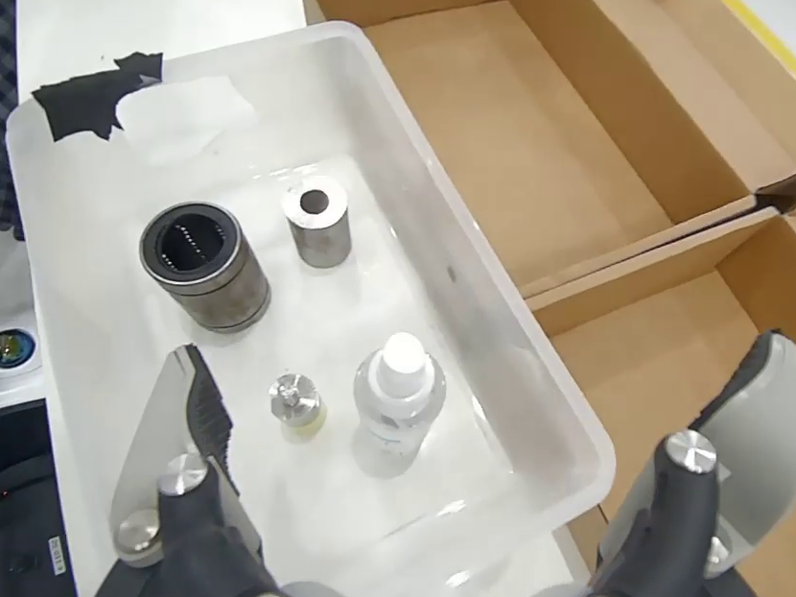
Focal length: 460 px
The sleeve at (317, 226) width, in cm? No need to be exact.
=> 3 cm.
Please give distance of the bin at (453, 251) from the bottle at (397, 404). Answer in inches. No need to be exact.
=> 4 in.
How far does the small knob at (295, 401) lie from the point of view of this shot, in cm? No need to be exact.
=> 23 cm.
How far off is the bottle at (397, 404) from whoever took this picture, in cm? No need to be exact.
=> 17 cm.
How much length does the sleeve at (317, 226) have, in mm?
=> 57 mm.
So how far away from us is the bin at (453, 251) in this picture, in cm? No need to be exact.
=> 25 cm.
